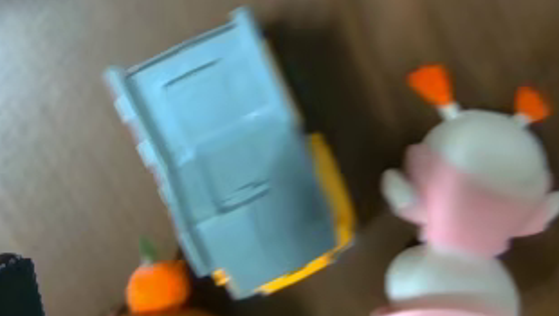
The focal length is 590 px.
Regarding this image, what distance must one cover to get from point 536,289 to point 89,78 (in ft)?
0.73

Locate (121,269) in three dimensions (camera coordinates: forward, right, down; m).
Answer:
(0.257, -0.066, 0.046)

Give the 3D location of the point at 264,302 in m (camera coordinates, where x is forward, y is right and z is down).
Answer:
(0.267, -0.006, 0.062)

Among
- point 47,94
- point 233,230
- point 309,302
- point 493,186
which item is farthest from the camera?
point 309,302

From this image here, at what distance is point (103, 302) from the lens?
260 mm

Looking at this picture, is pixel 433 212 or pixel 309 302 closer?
pixel 433 212

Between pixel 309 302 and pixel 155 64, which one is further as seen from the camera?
pixel 309 302

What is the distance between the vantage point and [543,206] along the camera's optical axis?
22.8cm

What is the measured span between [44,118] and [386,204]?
0.486 feet

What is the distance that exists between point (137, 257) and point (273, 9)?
118 millimetres

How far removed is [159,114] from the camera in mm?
181

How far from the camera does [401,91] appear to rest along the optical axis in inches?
9.79

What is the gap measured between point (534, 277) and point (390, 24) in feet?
0.46

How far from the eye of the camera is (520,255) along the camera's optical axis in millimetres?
274

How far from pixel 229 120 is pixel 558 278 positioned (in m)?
0.19

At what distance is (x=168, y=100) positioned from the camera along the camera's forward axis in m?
0.18

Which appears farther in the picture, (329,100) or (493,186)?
(329,100)

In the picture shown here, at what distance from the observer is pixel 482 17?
24.4 cm

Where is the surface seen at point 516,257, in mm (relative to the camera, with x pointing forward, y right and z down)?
(274, 111, 46)

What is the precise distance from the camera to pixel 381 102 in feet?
0.82

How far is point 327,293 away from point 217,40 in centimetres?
13.8

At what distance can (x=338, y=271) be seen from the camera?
0.874 feet

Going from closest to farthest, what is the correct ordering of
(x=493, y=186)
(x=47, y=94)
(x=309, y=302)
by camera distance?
(x=493, y=186) → (x=47, y=94) → (x=309, y=302)
